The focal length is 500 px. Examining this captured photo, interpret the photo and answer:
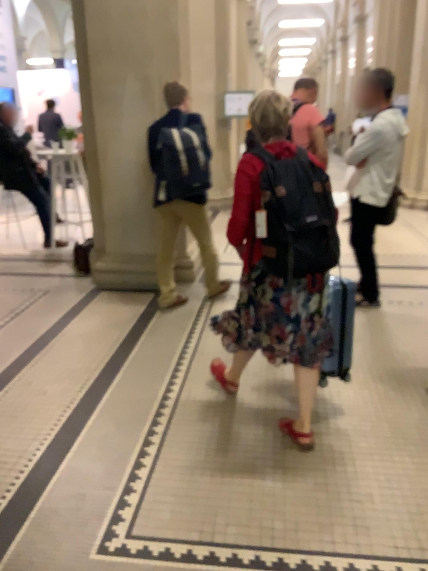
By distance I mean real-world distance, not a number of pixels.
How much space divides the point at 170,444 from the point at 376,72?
288cm

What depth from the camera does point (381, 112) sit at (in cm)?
353

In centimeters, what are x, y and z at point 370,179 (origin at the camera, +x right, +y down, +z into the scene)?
(114, -77, 366)

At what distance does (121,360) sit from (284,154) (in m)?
1.73

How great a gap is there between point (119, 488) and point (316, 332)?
1.08m

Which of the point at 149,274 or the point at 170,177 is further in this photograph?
the point at 149,274

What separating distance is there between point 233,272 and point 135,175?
1.20 metres

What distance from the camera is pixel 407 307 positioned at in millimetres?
3988

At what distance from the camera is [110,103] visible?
414 cm

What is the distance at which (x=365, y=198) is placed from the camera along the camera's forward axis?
12.1 ft

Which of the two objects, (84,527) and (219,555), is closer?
(219,555)

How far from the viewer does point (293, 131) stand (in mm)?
3412

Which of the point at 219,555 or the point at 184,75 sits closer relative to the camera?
the point at 219,555

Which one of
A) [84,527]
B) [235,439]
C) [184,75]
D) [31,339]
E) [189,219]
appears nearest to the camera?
[84,527]

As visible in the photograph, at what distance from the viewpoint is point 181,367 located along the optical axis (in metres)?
3.09

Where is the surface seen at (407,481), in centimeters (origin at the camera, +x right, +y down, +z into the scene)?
(81, 83, 212)

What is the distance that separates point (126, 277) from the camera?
14.9ft

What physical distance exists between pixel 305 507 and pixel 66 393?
4.84 feet

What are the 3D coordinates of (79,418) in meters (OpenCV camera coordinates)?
(-0.69, 0.68, 2.57)

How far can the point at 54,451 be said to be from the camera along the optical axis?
2.32 metres

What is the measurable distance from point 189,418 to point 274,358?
603mm

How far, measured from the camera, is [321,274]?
2044 millimetres

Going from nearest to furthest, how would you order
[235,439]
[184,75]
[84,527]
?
[84,527] → [235,439] → [184,75]
